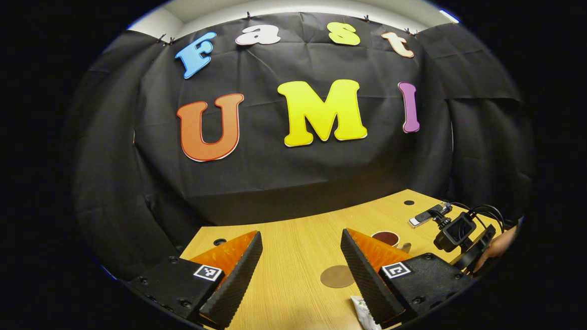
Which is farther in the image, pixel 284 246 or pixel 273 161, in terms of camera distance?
pixel 273 161

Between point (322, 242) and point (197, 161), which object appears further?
point (197, 161)

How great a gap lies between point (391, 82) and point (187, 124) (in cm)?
91.2

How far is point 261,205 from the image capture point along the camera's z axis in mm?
574

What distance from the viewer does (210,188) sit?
1.771 ft

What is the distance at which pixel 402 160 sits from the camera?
63.4 cm

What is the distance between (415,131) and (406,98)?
189 millimetres

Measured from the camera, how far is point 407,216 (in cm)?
45.5

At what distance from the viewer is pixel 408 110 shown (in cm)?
57.6

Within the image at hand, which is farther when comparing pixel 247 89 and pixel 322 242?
pixel 247 89

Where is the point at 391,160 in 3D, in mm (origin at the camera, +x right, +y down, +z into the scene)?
(435, -24, 618)

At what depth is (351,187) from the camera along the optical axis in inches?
24.05

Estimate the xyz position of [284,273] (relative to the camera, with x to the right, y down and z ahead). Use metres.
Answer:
(-0.026, 0.301, 0.307)

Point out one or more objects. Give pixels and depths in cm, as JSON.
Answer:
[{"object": "coaster", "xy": [337, 277], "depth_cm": 27.2}]

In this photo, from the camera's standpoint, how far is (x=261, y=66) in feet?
1.72

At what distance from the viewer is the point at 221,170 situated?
21.16 inches

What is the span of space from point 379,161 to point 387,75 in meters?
0.48

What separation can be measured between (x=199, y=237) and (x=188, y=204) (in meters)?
0.16
